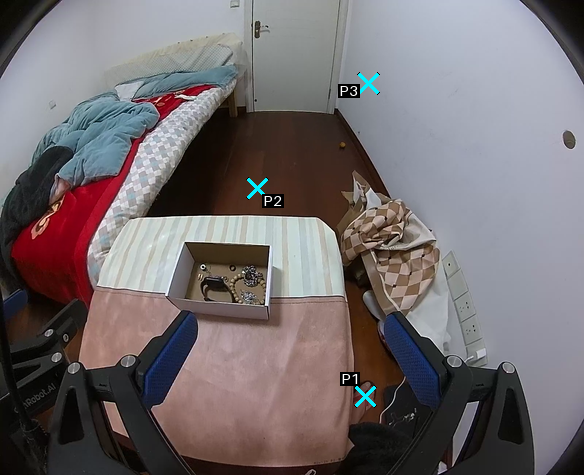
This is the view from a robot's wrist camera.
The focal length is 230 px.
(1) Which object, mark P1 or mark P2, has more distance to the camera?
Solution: Mark P2
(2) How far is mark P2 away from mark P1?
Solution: 1.18 m
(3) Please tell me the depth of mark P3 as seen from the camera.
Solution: 1.22 m
